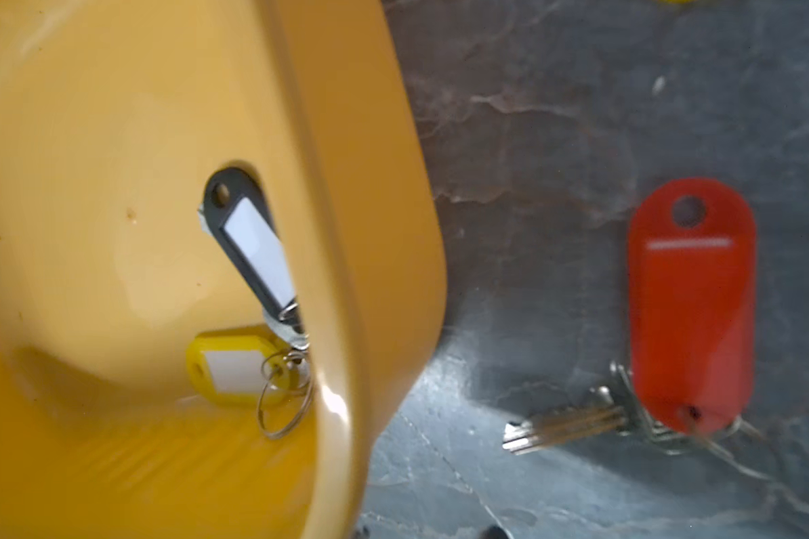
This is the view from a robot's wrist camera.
Along whichever side is longest, how long is the red-tagged key @ column 692, row 304? Use inches.
Answer:
2.0 in
How much distance separates the camera from the black-tagged key @ column 250, row 242? Use inches.
Answer:
4.9 in
What's the distance to the red-tagged key @ column 692, row 304 from the camera position? Use inches.
Answer:
3.6 in
